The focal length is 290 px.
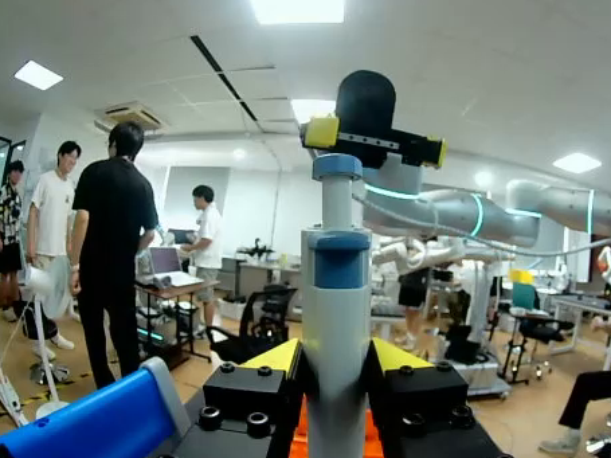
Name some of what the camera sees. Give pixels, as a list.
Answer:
- pipette (336, 302)

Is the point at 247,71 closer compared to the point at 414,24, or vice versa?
the point at 414,24

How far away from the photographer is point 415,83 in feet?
7.262

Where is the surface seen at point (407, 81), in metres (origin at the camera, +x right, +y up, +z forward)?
(0.881, 1.333, 2.189)

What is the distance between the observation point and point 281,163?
5.060 metres

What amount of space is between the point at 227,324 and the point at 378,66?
3.290 m

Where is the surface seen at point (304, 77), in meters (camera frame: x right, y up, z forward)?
(-0.039, 1.405, 2.382)

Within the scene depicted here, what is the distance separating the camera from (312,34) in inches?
68.84

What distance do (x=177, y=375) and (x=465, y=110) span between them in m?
3.634

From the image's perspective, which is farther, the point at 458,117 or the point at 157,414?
the point at 458,117

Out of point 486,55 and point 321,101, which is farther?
point 321,101

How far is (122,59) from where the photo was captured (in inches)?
74.66

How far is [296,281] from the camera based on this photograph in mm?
4136

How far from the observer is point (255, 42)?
187.1 cm

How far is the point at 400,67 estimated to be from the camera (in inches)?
79.23

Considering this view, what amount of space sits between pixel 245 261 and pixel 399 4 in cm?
393.5

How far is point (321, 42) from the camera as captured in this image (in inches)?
72.43

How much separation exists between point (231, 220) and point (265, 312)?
286.0 centimetres
